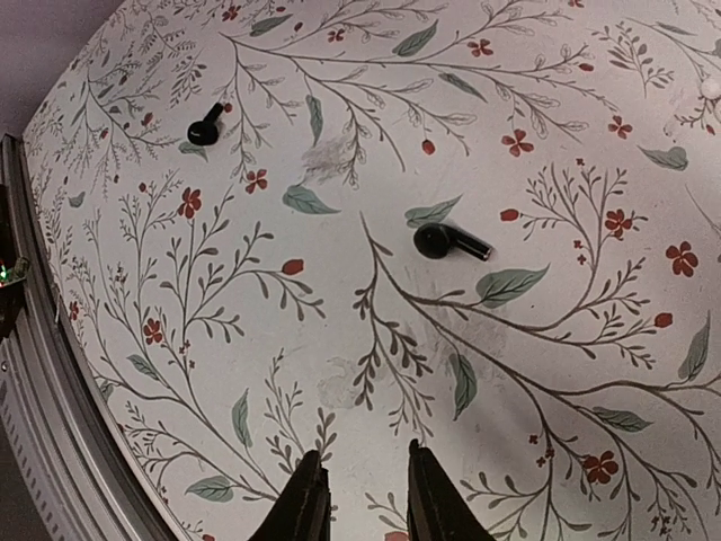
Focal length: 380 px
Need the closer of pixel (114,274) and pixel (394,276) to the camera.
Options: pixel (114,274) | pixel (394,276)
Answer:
pixel (394,276)
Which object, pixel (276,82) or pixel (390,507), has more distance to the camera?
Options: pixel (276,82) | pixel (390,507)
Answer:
pixel (276,82)
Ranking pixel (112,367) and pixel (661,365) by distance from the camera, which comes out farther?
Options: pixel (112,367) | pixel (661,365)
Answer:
pixel (112,367)
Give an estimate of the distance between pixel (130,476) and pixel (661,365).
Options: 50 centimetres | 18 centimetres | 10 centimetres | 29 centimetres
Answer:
29 centimetres
